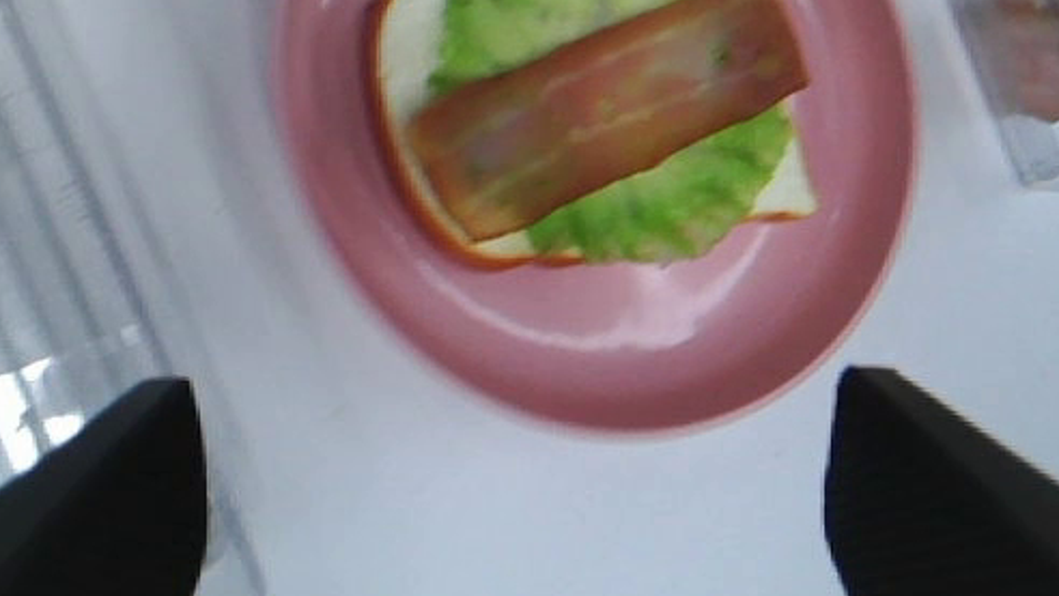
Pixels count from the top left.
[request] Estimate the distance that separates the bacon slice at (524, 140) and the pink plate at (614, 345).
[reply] 77 mm
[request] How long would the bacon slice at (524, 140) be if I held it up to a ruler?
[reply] 120 mm
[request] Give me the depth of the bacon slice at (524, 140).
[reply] 300 mm
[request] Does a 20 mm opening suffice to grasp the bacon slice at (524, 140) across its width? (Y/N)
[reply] N
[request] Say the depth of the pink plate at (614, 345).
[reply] 334 mm
